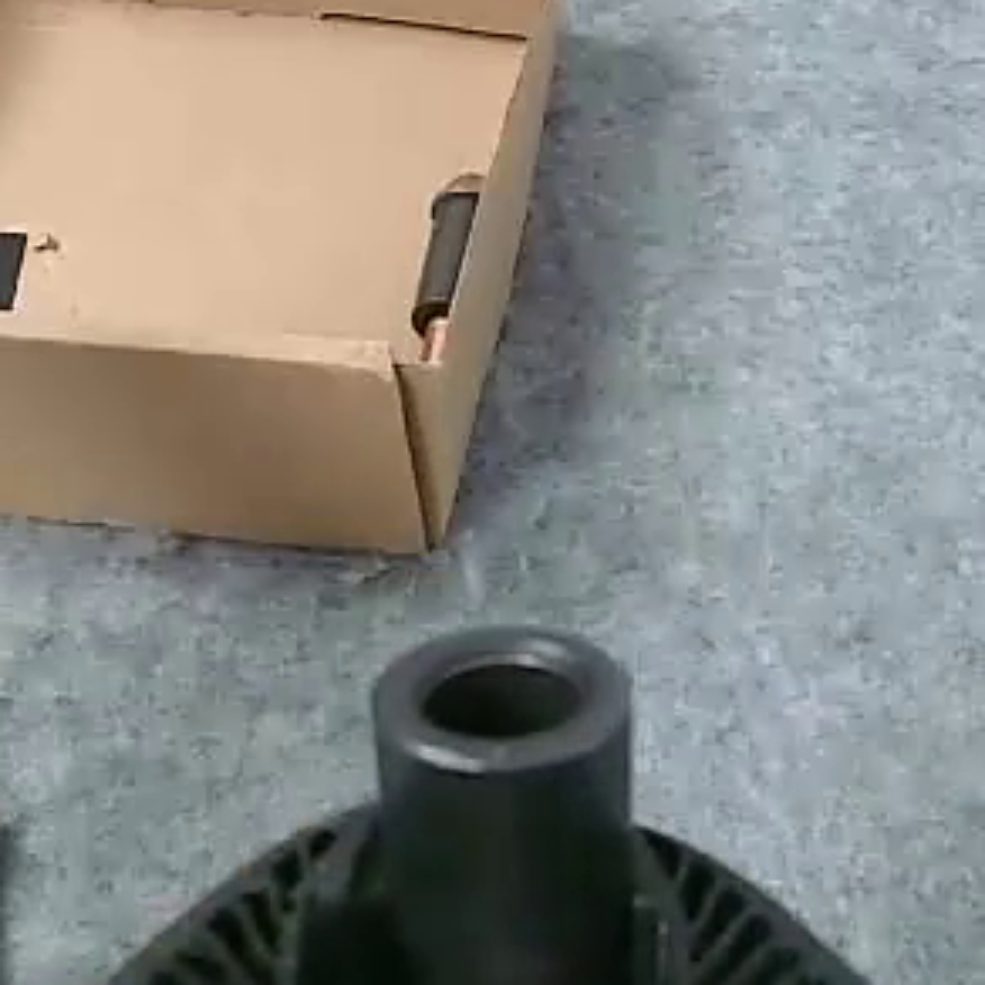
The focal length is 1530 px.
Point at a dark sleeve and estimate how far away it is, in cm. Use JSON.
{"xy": [504, 828], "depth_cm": 11.3}
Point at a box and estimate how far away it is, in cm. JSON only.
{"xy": [48, 423], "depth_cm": 31.5}
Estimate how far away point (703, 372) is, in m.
0.372
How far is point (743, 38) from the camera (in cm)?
42.7
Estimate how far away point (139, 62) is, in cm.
42.1
